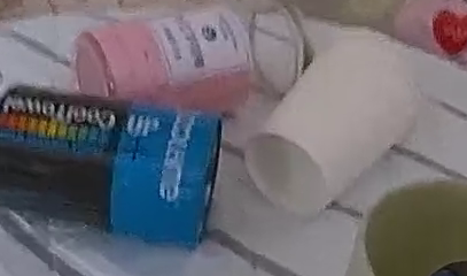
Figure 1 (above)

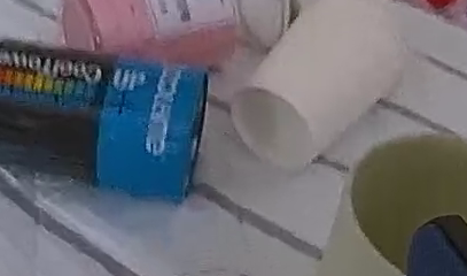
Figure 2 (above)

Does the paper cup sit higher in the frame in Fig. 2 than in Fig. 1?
yes

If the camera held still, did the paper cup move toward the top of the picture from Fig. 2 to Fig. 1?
no

